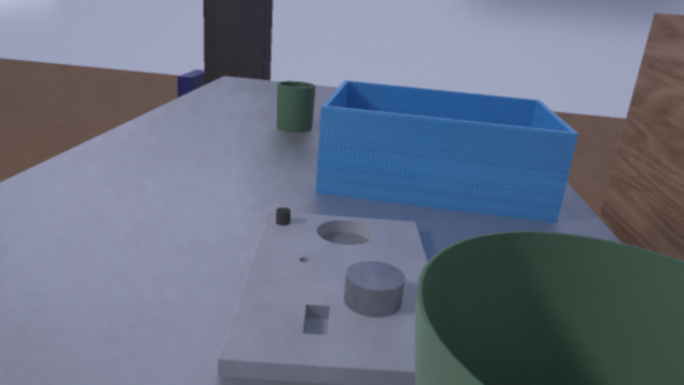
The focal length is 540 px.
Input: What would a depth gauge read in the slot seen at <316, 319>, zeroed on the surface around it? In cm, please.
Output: Around 1 centimetre
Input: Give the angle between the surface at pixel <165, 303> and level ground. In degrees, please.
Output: Around 0°
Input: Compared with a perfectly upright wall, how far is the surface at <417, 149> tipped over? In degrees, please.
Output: Around 0°
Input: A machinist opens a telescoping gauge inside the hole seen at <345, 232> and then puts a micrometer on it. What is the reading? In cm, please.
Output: Around 5 centimetres
